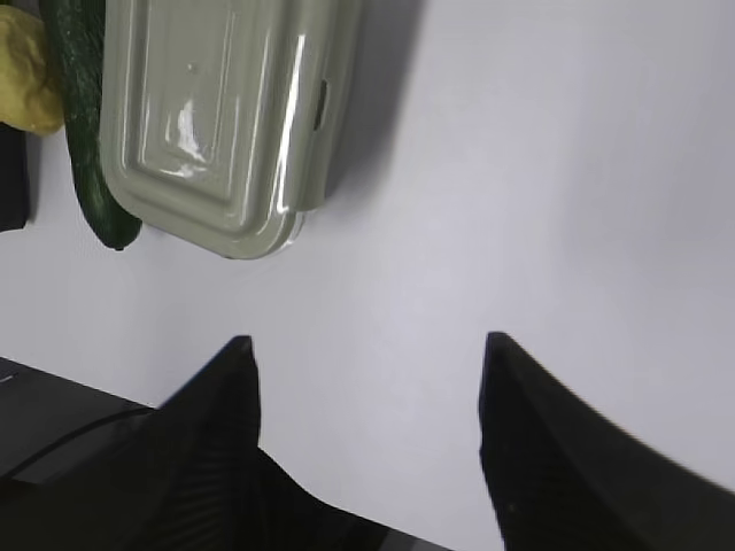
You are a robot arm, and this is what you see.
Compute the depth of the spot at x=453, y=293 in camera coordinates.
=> 260 millimetres.
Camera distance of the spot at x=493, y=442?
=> 108 millimetres.
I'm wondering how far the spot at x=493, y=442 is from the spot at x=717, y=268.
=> 152 millimetres.
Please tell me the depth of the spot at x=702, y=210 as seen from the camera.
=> 210 millimetres.
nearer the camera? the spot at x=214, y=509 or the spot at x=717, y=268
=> The spot at x=214, y=509.
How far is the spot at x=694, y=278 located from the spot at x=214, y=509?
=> 197 millimetres.
